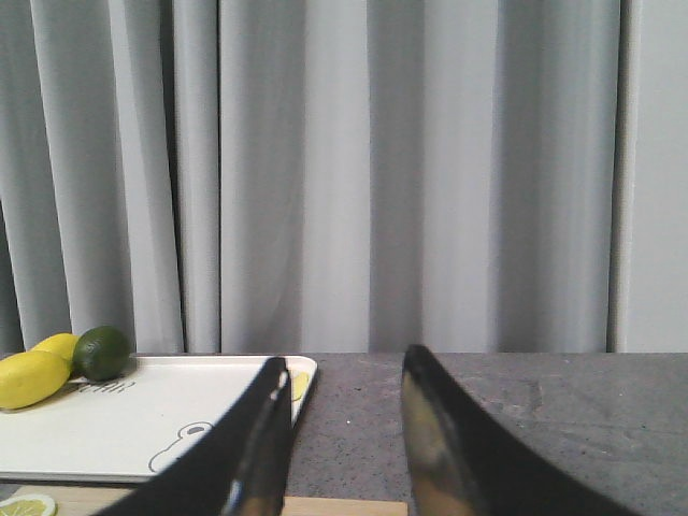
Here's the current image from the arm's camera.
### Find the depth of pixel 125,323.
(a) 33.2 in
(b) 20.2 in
a

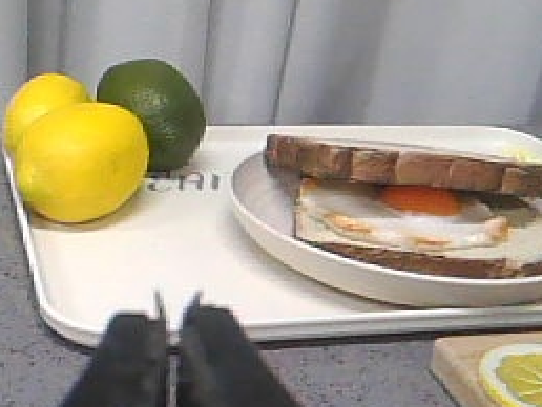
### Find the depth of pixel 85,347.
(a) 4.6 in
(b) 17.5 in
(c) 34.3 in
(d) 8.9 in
b

